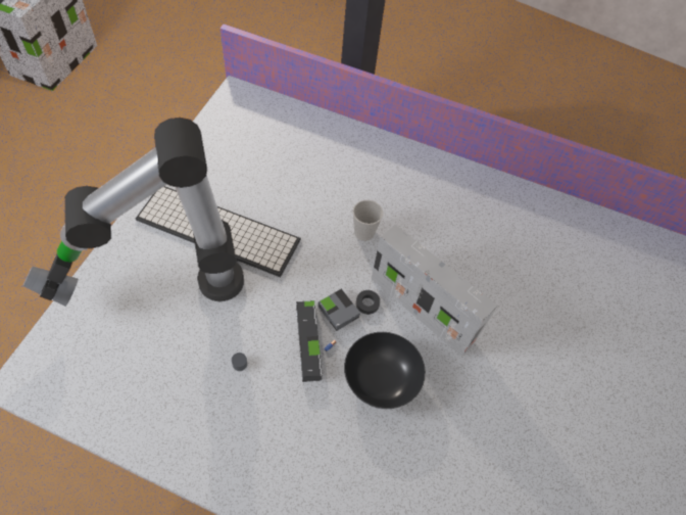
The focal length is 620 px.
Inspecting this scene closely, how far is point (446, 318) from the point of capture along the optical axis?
4.784 feet

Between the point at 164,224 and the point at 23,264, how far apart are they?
122.4cm

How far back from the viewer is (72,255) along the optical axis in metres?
1.31

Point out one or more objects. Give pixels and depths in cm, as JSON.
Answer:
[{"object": "keyboard", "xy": [247, 232], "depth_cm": 165.2}, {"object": "bowl", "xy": [384, 370], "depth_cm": 148.2}, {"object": "cup", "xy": [41, 278], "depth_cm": 136.8}]

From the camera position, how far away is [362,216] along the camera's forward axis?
5.509 ft

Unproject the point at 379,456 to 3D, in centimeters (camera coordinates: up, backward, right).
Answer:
(-44.2, -137.7, 8.0)

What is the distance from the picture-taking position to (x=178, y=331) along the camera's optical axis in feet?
4.92

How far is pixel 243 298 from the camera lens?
1.56 m

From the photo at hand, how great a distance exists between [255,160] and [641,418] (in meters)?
1.21

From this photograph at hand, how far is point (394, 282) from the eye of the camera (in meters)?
1.54

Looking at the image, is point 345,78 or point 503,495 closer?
point 503,495

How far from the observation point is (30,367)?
1.43 m

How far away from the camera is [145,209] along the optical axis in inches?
65.53

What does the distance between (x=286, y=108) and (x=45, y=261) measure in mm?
1319

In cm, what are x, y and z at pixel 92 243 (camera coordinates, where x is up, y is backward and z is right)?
(2.9, -126.0, -51.8)

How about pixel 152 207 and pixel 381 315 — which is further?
pixel 152 207

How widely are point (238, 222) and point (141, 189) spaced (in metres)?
0.51
